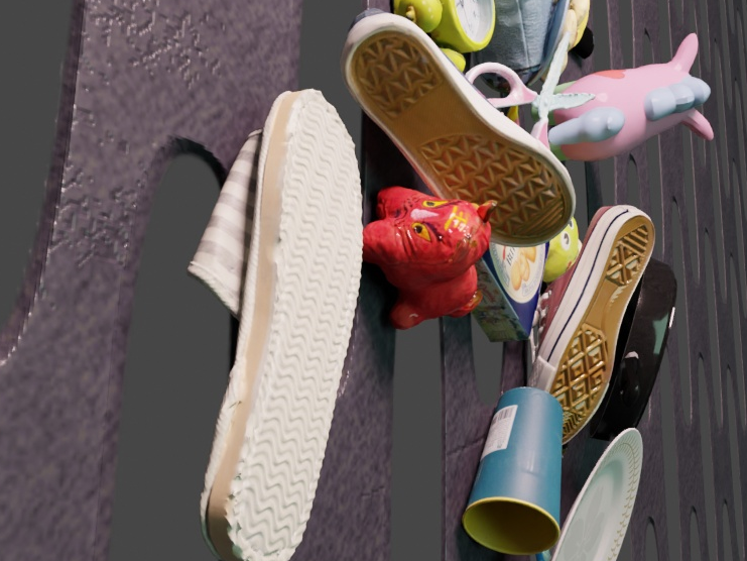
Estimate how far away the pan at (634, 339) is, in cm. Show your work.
Opposite edges: (662, 261), (609, 440)
Actual size parallel to the image plane ≈ 18.5 cm
Size in pixels = sqrt((662 - 609)^2 + (440 - 261)^2) = 187 px
Focal length ≈ 930 px
Depth = focal length * actual size / size in pixels = 930 * 18.5 / 187 = 92.0 cm
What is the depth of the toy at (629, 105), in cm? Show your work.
Opposite edges: (552, 117), (710, 87)
Actual size parallel to the image plane ≈ 17.3 cm
Size in pixels = sqrt((710 - 552)^2 + (117 - 87)^2) = 161 px
Depth = focal length * actual size / size in pixels = 930 * 17.3 / 161 = 99.9 cm
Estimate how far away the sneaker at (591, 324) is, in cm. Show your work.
Opposite edges: (639, 209), (562, 443)
Actual size parallel to the image plane ≈ 23.4 cm
Size in pixels = sqrt((639 - 562)^2 + (443 - 209)^2) = 246 px
Depth = focal length * actual size / size in pixels = 930 * 23.4 / 246 = 88.5 cm
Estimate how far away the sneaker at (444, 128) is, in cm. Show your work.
Opposite edges: (347, 36), (557, 234)
Actual size parallel to the image plane ≈ 21.6 cm
Size in pixels = sqrt((557 - 347)^2 + (234 - 36)^2) = 289 px
Depth = focal length * actual size / size in pixels = 930 * 21.6 / 289 = 69.5 cm
